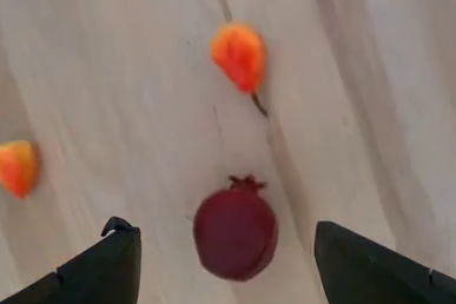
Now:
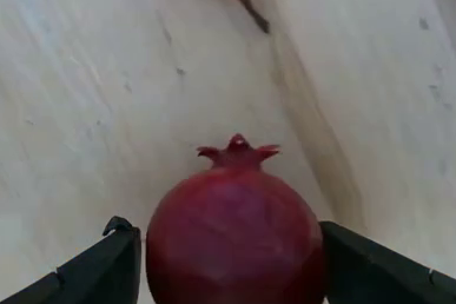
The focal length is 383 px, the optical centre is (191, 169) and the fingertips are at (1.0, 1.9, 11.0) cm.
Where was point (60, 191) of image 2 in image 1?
[147, 185]
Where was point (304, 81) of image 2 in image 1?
[283, 143]
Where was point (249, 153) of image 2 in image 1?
[253, 185]
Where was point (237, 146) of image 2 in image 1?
[248, 181]
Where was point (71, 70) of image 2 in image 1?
[163, 124]
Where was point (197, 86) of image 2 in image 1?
[228, 138]
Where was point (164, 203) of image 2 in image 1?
[206, 202]
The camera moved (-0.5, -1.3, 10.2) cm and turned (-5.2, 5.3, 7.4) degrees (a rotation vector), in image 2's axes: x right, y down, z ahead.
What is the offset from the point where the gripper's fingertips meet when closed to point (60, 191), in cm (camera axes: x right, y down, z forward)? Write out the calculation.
Match in image 1: (147, 185)
Lens distortion: small
Without the rotation = (147, 185) rotated by (5.2, -5.3, -7.4) degrees = (111, 158)
Shift in x = 111 − 60 = 51 px
Pixels from centre = 111 − 191 = -80 px
Depth = (focal length × move right − pixels from centre × move ahead) / shift = (383 × (-0.5) − (-80) × 10.2) / 51 = (-191.5 − (-816)) / 51 = 624.5 / 51 = 12.2 cm
Right of the camera = (x − centre x) × depth / focal length = (60 − 191) × 12.2 / 383 = -4.2 cm
Down from the camera = (y − centre y) × depth / focal length = (191 − 169) × 12.2 / 383 = 0.7 cm
Offset = (right, down, depth) − fingertips = (-4.2, 0.7, 12.2) − (1.0, 1.9, 11.0) = (-5.2, -1.2, 1.2) cm
If I closed now, would that point be between the fingertips? no
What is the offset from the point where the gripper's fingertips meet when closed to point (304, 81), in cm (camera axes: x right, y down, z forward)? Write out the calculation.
Match in image 1: (283, 143)
Lens distortion: small
Without the rotation = (283, 143) rotated by (5.2, -5.3, -7.4) degrees = (241, 99)
Shift in x = 241 − 304 = -63 px
Pixels from centre = 241 − 191 = 50 px
Depth = (focal length × move right − pixels from centre × move ahead) / shift = (383 × (-0.5) − 50 × 10.2) / (-63) = (-191.5 − 510) / (-63) = -701.5 / (-63) = 11.1 cm
Right of the camera = (x − centre x) × depth / focal length = (304 − 191) × 11.1 / 383 = 3.3 cm
Down from the camera = (y − centre y) × depth / focal length = (81 − 169) × 11.1 / 383 = -2.6 cm
Offset = (right, down, depth) − fingertips = (3.3, -2.6, 11.1) − (1.0, 1.9, 11.0) = (2.3, -4.5, 0.1) cm
If I closed now, would that point be between the fingertips? no
